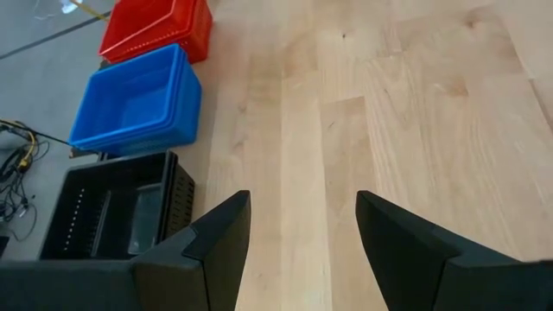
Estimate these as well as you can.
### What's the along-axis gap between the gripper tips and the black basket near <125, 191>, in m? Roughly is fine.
0.23 metres

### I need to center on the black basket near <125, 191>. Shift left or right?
left

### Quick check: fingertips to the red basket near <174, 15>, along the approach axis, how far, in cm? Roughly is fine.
31 centimetres

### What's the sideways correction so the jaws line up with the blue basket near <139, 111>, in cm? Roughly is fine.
22 centimetres left

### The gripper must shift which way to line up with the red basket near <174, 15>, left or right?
left

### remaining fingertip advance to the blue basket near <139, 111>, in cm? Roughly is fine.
32 centimetres

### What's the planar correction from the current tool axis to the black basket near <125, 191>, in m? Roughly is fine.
0.21 metres left, 0.11 metres down

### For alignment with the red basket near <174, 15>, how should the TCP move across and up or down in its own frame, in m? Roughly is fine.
0.15 metres left, 0.11 metres up

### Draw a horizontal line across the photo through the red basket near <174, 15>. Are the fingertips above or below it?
below

